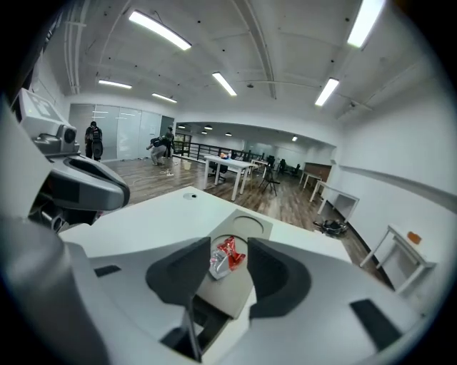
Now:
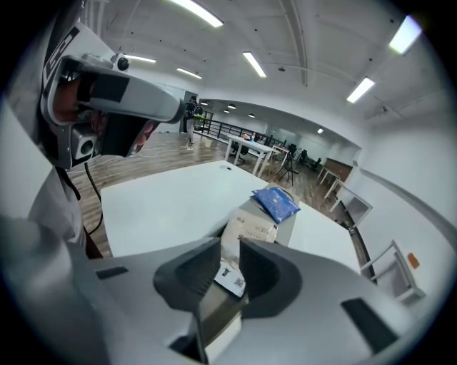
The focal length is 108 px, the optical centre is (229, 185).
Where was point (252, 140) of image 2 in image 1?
[229, 158]
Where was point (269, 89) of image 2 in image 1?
[241, 107]
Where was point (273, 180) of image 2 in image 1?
[256, 194]
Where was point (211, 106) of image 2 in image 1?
[188, 129]
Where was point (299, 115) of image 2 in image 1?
[272, 127]
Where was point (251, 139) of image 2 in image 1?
[228, 157]
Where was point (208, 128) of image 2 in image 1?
[187, 151]
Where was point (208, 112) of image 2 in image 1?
[187, 135]
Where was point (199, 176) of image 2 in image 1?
[156, 211]
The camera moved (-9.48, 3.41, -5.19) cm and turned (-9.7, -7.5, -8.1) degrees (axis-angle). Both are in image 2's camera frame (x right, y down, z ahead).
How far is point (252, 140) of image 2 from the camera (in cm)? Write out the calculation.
Same point in image 1: (229, 158)
Lens distortion: small
Without the rotation = (229, 158) rotated by (9.7, 7.5, 8.1) degrees = (249, 138)
Shift in x = 249 - 252 = -3 px, too small to triangulate
Depth ≈ 226.1 cm
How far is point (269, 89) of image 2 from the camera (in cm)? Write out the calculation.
Same point in image 1: (241, 107)
Lens distortion: too large to triangulate
Depth ≈ 329.4 cm
